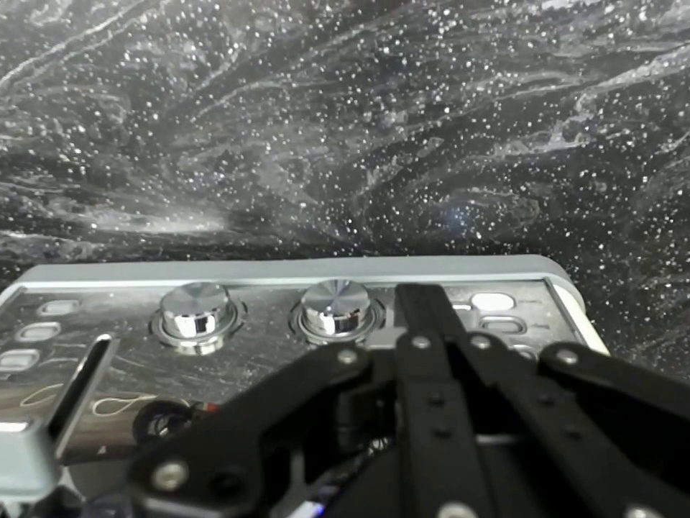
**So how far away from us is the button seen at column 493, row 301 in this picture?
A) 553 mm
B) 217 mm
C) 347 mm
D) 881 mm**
B) 217 mm

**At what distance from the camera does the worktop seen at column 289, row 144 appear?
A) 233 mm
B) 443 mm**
A) 233 mm

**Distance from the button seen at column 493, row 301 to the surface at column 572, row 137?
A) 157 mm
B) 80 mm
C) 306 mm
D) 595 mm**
B) 80 mm

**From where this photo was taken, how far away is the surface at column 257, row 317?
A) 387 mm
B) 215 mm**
B) 215 mm

